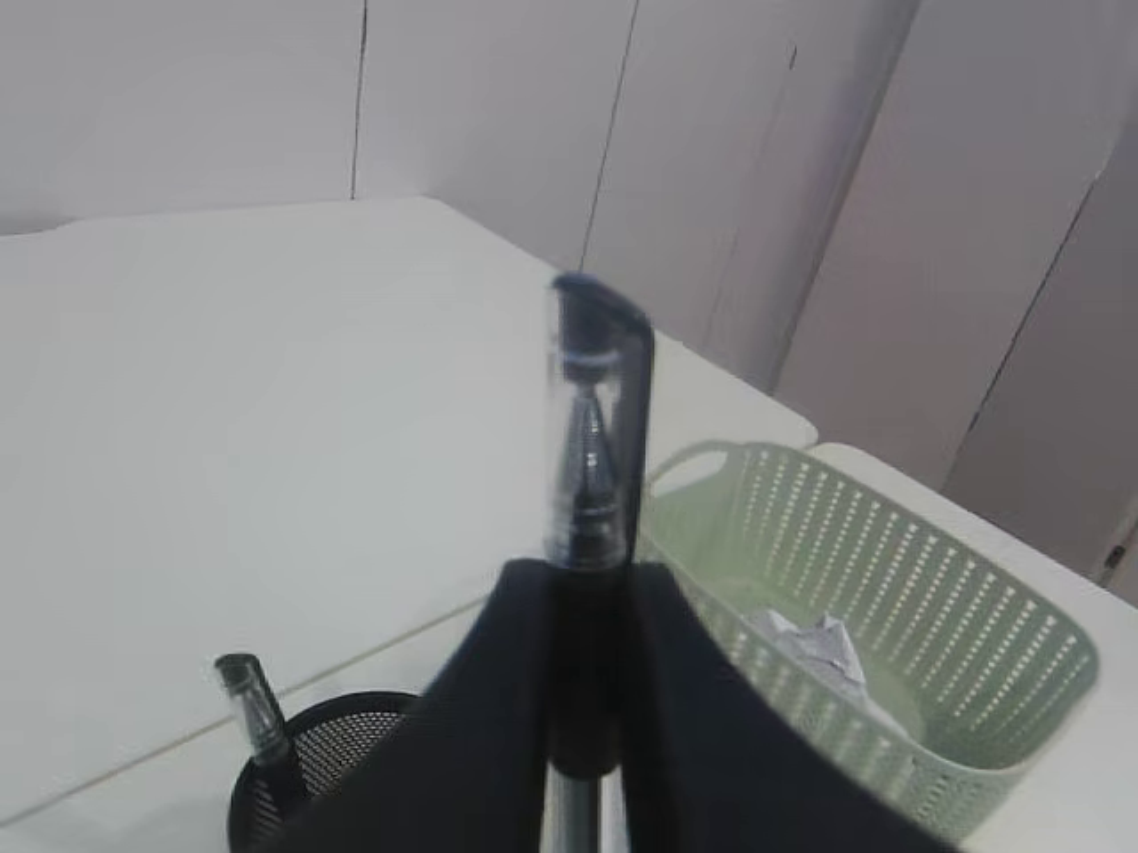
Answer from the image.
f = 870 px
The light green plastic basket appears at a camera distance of 46 centimeters.
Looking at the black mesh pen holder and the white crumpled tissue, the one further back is the white crumpled tissue.
